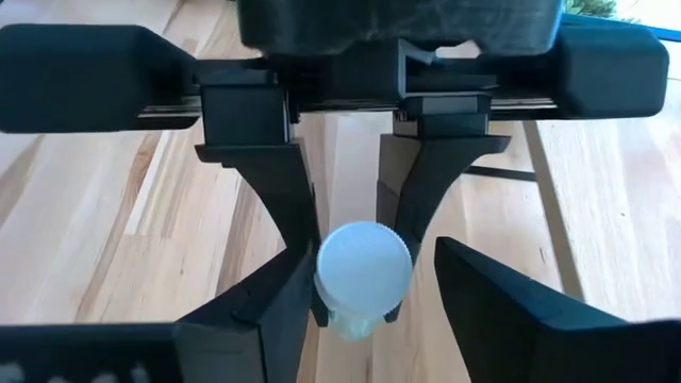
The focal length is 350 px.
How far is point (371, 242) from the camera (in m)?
0.094
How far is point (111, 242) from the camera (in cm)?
28.7
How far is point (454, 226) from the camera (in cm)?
33.9
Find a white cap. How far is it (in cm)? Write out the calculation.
Position in the image: (363, 275)
Edges: (328, 306), (396, 235)
Size in pixels = sqrt((396 - 328)^2 + (306 - 235)^2) = 98 px
Actual size: about 2.7 cm
Depth = focal length * actual size / size in pixels = 350 * 2.7 / 98 = 9.6 cm
